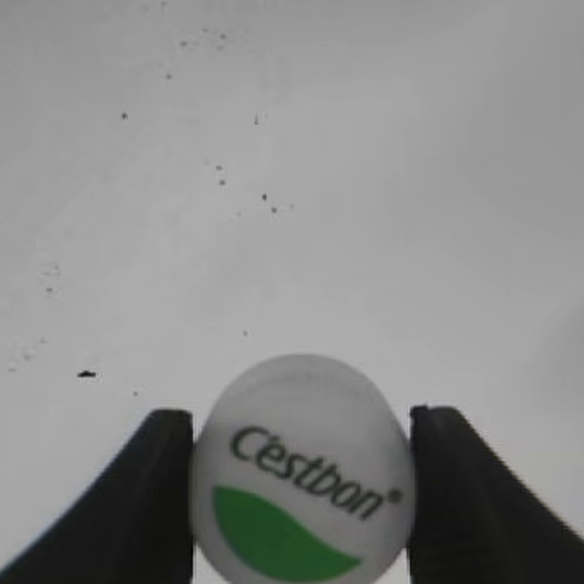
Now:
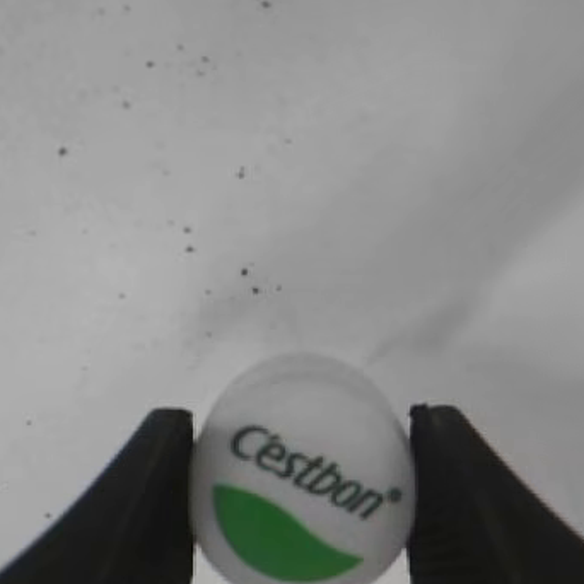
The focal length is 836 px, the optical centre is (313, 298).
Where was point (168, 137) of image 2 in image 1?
[199, 99]
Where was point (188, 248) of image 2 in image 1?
[221, 183]
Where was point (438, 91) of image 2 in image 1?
[398, 48]
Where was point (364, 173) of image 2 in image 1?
[347, 115]
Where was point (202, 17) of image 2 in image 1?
[218, 7]
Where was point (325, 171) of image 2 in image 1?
[318, 116]
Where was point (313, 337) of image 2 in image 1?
[319, 244]
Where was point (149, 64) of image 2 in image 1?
[181, 45]
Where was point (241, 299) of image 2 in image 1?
[263, 219]
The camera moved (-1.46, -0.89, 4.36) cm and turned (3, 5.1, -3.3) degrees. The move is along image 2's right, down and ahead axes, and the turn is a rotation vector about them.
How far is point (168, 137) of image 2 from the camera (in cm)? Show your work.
In image 1: (199, 99)
Lens distortion: small
Corrected for the turn = (199, 99) rotated by (-3, -5.1, 3.3) degrees = (134, 134)
Shift in x = 134 - 168 = -34 px
Pixels from centre = 134 - 313 = -179 px
Depth = (focal length * move right - pixels from centre * move ahead) / shift = (836 * (-1.46) - (-179) * 4.36) / (-34) = (-1220.56 - (-780.44)) / (-34) = -440.12 / (-34) = 12.9 cm
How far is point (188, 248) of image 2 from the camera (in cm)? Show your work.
In image 1: (221, 183)
Lens distortion: small
Corrected for the turn = (221, 183) rotated by (-3, -5.1, 3.3) degrees = (151, 219)
Shift in x = 151 - 188 = -37 px
Pixels from centre = 151 - 313 = -162 px
Depth = (focal length * move right - pixels from centre * move ahead) / shift = (836 * (-1.46) - (-162) * 4.36) / (-37) = (-1220.56 - (-706.32)) / (-37) = -514.24 / (-37) = 13.9 cm
